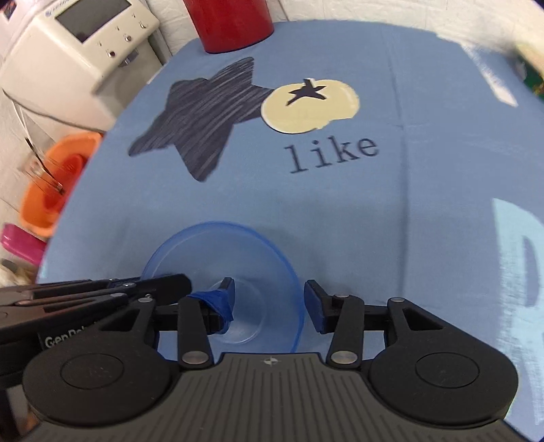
Is it the spot at (148, 322) or the orange tub near (57, 177) that's farther from the camera? Answer: The orange tub near (57, 177).
Let me know whether the spot at (132, 247) is farther from the camera than 9.2 cm. Reply YES or NO. Answer: YES.
Compare the red cylinder near (231, 24) with the spot at (189, 37): which one is closer to the camera? Answer: The red cylinder near (231, 24).
What depth does the camera see the spot at (191, 141) at? Give it in centimeters. Answer: 26.5 cm.
Am I right that the spot at (69, 340) is closer to the camera than the spot at (141, 83), or not? Reply YES or NO. Answer: YES.
